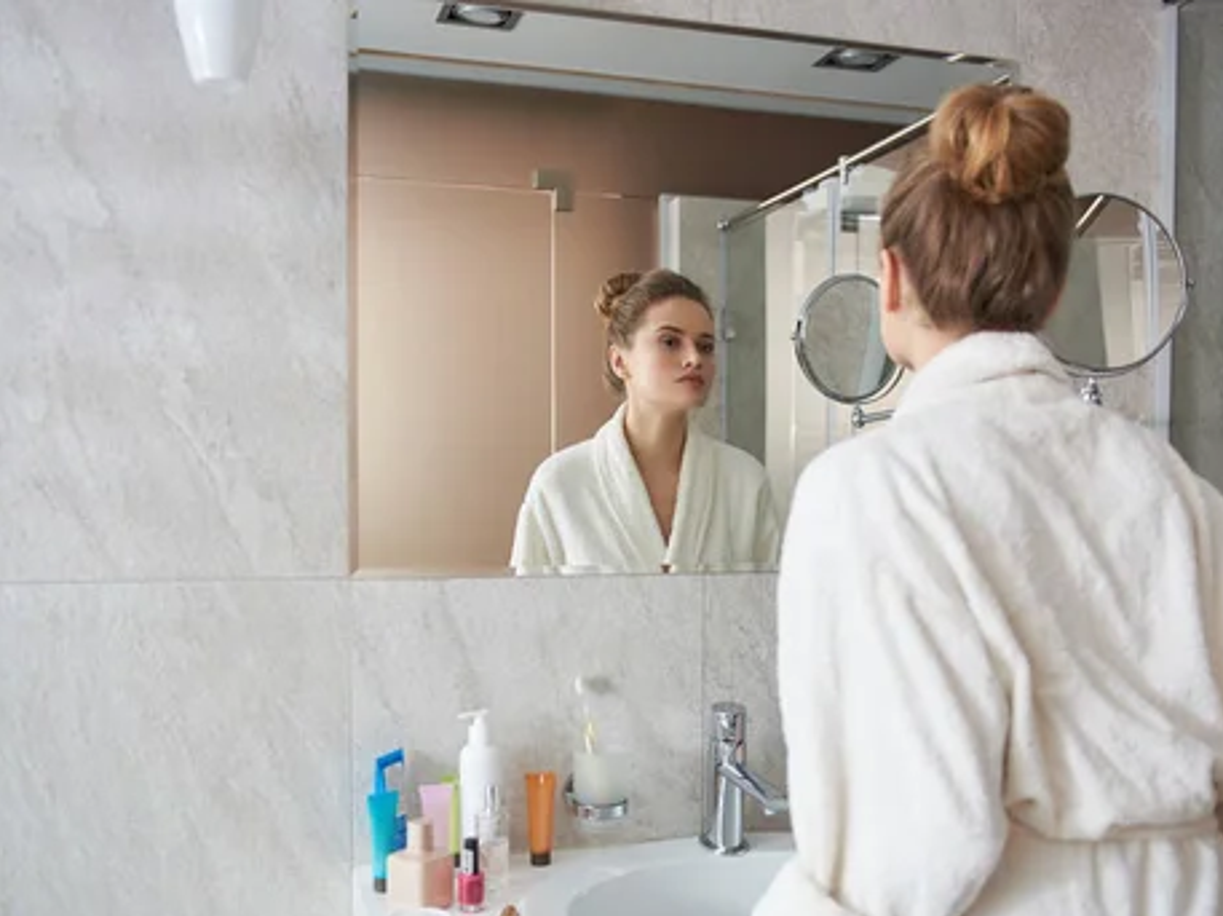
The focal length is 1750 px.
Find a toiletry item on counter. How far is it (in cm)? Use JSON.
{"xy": [384, 818], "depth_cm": 199.8}
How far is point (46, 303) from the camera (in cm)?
194.2
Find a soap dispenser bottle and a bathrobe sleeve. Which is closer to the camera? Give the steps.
Soap dispenser bottle: pixel (477, 772), depth ≈ 201.6 cm
Bathrobe sleeve: pixel (876, 745), depth ≈ 143.7 cm
Comparison: 143.7 < 201.6
Answer: bathrobe sleeve
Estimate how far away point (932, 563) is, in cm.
143.7
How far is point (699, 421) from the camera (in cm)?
221.4
